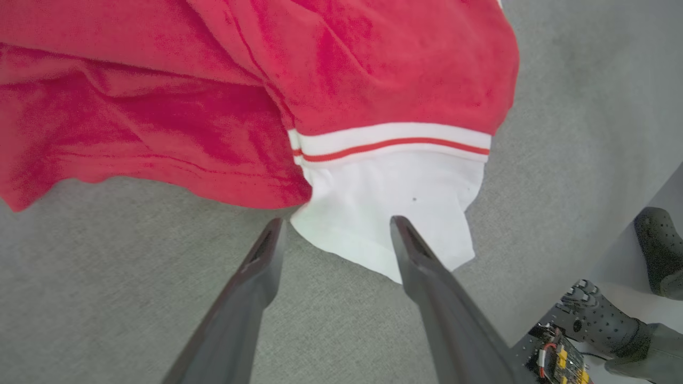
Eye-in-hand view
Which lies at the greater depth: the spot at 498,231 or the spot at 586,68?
spot at 586,68
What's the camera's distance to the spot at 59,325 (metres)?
0.145
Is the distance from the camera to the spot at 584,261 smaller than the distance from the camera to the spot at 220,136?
No.
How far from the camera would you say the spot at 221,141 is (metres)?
0.151
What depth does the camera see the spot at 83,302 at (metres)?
0.149
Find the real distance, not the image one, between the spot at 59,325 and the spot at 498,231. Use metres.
0.321
